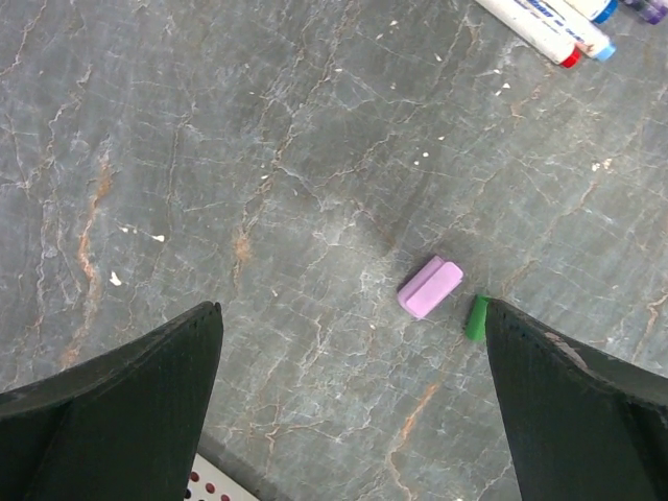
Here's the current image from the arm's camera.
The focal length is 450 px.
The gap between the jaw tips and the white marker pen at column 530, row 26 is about 0.196 m.
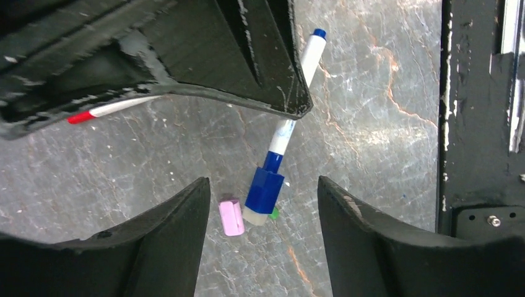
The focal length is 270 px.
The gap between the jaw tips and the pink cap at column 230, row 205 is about 0.152 m.
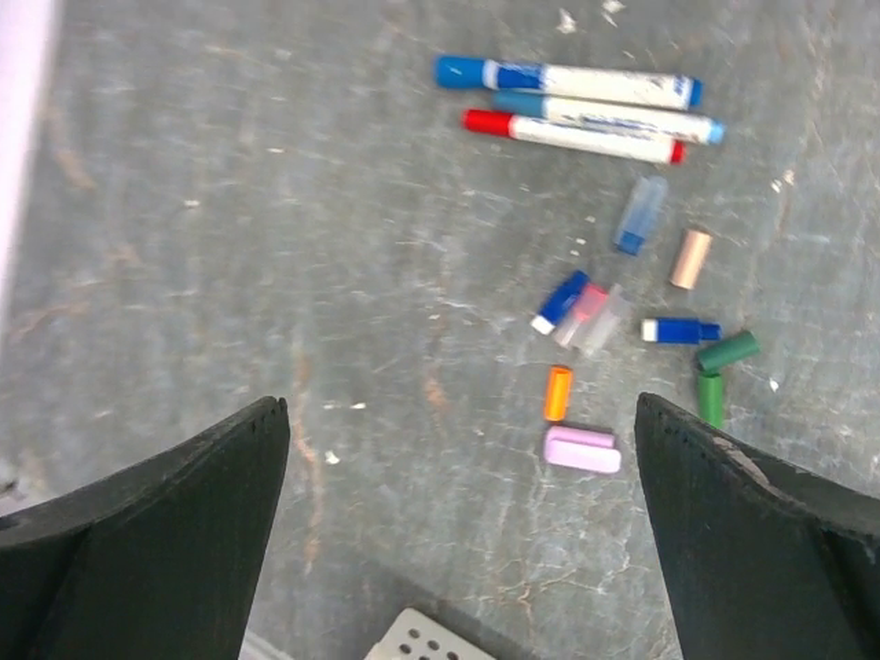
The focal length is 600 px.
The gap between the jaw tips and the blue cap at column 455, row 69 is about 0.243 m.
